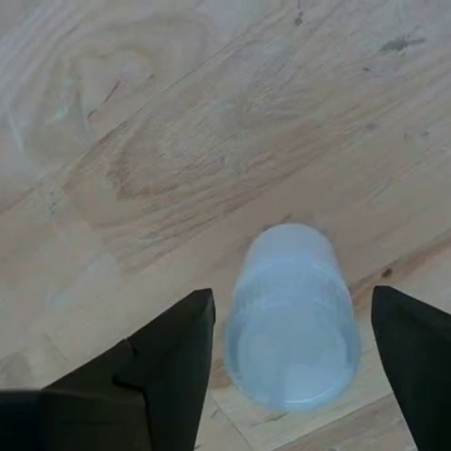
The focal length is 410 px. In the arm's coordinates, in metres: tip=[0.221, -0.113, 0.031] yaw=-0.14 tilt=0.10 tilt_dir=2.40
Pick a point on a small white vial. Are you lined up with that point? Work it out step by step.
Small white vial: at (290, 318)
Where the gripper would land: (294, 300)
Gap right in the picture: about -0.001 m
Gap up in the picture: about 0.002 m
Picture right, in the arm's axes = (cos(yaw), sin(yaw)) = (cos(-0.14), sin(-0.14)) = (0.990, -0.140)
Picture up, in the arm's axes = (-sin(yaw), cos(yaw)) = (0.140, 0.990)
Move = gap right * picture right + gap up * picture up = -0.001 * (0.990, -0.140) + 0.002 * (0.140, 0.990) = (-0.001, 0.002) m
New position = tip + move = (0.221, -0.113) + (-0.001, 0.002) = (0.220, -0.111) m
Length of the move = sqrt((-0.001)^2 + 0.002^2) = 0.002 m
Lined up (within 0.02 m)? 0.002 < 0.02, so yes
